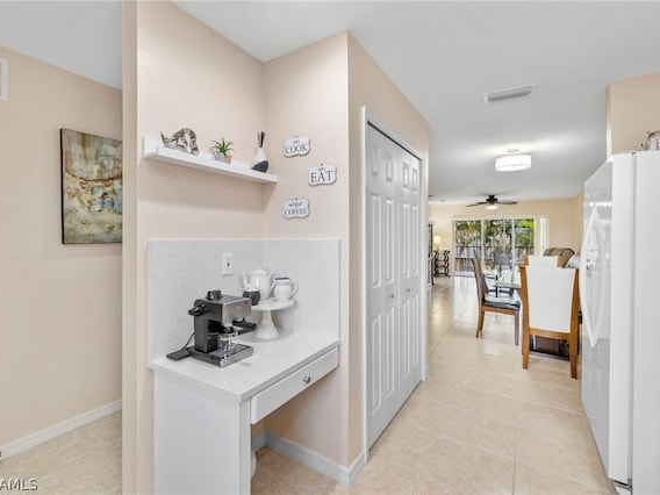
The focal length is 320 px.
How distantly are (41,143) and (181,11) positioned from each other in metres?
1.27

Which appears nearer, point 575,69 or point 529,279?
point 575,69

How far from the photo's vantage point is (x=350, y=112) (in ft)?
5.67

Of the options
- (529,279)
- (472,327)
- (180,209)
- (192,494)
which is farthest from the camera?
(472,327)

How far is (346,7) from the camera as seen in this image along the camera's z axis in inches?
62.0

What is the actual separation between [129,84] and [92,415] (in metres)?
2.21

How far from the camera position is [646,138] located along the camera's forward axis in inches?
82.8

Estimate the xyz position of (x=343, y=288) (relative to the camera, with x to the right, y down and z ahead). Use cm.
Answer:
(7, 22, 175)

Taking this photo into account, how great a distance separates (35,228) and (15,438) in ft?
4.13

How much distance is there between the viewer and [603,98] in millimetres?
2515

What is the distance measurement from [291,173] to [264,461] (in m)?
1.69

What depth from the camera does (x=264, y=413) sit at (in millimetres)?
1235

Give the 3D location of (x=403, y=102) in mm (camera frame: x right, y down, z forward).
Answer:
(576, -1128, 2526)

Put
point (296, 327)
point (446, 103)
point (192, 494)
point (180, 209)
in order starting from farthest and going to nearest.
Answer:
1. point (446, 103)
2. point (296, 327)
3. point (180, 209)
4. point (192, 494)

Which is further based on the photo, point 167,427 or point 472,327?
point 472,327

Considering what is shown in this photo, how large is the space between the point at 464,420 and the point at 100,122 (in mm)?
3356

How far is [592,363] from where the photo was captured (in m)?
2.03

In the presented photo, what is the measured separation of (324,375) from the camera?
5.74ft

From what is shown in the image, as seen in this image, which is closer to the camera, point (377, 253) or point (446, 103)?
point (377, 253)

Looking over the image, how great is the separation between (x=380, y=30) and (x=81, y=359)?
2.80 meters

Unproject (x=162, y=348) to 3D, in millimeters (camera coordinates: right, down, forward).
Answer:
(-758, 454, 1452)

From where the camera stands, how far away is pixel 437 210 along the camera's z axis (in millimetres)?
10765

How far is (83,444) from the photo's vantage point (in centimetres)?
201
